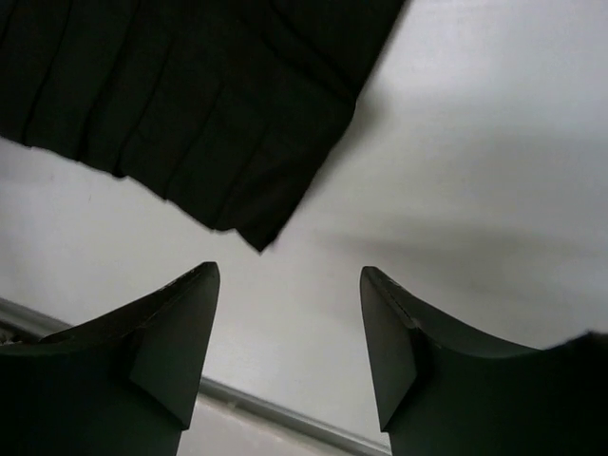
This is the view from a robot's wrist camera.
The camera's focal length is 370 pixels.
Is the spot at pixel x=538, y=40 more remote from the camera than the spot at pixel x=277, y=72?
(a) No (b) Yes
(a)
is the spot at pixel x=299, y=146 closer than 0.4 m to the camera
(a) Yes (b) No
(a)
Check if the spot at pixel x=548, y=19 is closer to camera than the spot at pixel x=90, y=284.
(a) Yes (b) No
(a)
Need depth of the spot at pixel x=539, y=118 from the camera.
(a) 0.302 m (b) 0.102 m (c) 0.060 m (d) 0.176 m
(d)
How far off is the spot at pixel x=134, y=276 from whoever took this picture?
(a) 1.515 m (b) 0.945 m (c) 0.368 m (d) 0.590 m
(c)
